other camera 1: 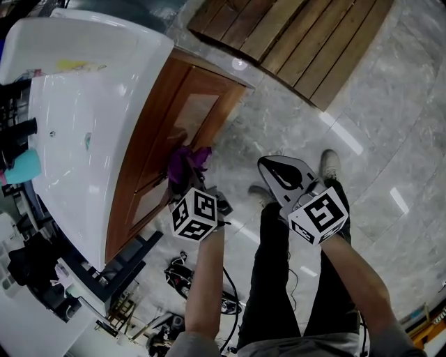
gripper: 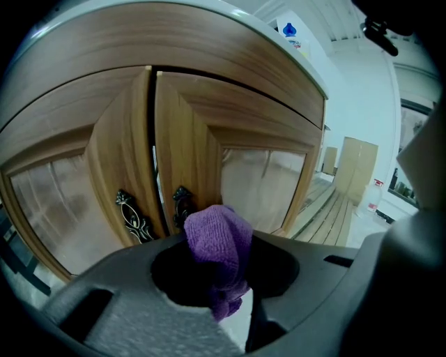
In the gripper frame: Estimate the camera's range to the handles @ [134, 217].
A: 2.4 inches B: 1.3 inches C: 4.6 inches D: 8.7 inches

A

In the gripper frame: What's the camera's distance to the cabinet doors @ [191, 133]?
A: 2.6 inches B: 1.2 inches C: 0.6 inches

A

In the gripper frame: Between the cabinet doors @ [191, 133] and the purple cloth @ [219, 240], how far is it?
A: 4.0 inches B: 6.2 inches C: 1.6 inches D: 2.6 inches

D

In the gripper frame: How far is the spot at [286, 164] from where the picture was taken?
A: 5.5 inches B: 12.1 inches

A

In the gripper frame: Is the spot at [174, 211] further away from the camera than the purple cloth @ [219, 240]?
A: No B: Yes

B

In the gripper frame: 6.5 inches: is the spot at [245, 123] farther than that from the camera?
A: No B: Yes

A

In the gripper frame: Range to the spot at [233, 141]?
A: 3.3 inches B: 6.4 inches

A

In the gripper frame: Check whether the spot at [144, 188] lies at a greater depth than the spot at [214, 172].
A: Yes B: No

B

